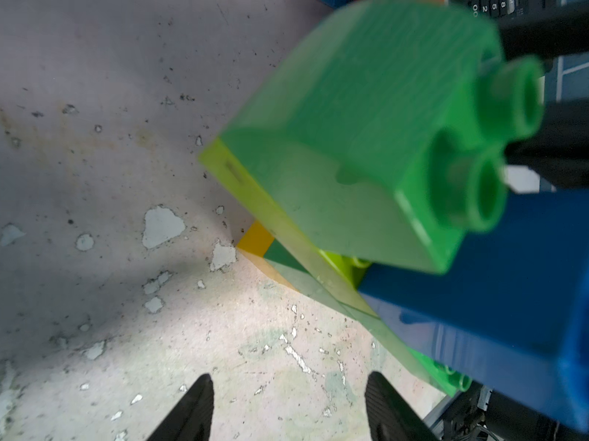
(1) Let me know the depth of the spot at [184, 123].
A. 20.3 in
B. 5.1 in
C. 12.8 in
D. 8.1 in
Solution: B
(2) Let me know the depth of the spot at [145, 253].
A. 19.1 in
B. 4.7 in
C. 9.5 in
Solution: B
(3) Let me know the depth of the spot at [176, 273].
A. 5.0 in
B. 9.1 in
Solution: A
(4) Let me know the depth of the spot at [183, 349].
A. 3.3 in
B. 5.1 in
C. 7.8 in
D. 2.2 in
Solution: B
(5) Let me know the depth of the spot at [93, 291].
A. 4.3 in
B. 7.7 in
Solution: A
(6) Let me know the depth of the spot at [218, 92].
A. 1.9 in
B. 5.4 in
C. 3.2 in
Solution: B
